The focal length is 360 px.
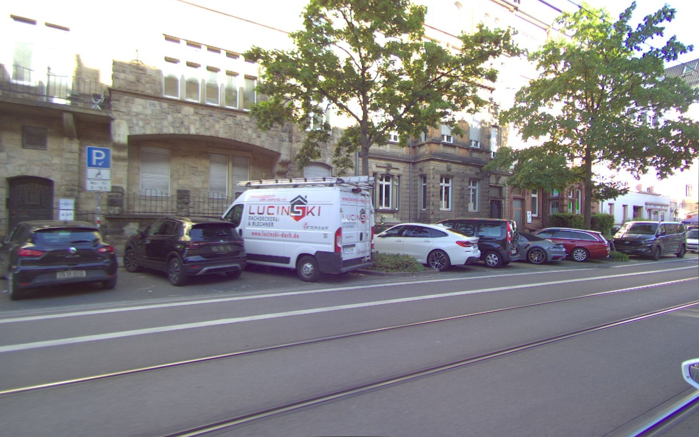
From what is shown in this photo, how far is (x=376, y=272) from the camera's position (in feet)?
34.7

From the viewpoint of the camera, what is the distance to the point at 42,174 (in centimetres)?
1271

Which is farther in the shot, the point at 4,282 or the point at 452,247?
the point at 452,247

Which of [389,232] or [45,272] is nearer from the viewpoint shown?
[45,272]

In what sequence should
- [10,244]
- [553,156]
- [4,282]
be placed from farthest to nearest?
[553,156]
[4,282]
[10,244]

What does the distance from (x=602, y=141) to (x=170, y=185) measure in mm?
18803

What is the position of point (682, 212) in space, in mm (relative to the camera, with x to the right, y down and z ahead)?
(39213, -1029, 42602)

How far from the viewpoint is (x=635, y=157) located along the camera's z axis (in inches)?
736

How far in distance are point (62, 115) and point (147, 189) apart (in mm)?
3740

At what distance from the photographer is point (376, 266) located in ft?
35.8

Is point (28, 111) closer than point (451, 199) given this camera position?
Yes

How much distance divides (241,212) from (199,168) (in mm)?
6635

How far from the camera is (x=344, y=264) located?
9.34 m

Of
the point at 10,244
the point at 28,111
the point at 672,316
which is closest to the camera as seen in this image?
the point at 672,316

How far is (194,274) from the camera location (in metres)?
9.49

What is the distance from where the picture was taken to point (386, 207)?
20.8 meters

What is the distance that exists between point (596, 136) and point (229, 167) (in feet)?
54.2

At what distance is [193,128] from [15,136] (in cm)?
580

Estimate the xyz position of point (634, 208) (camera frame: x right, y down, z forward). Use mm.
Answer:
(29833, -1245, 37902)

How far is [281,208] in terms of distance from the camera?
9.74 meters

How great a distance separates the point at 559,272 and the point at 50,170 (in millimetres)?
17985

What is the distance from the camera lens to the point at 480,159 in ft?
74.6

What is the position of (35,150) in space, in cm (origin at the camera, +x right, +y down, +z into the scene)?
(-1113, -237, 1261)
